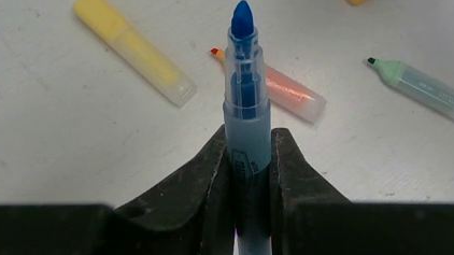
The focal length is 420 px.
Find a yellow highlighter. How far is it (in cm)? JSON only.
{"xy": [94, 10], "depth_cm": 33.2}
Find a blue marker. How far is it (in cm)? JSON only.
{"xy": [247, 103], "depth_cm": 9.6}
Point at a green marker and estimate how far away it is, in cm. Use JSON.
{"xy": [398, 74], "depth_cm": 36.2}
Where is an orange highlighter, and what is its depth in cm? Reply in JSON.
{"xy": [287, 93], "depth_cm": 34.3}
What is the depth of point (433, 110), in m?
0.370
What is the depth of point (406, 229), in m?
0.033
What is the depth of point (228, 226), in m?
0.112
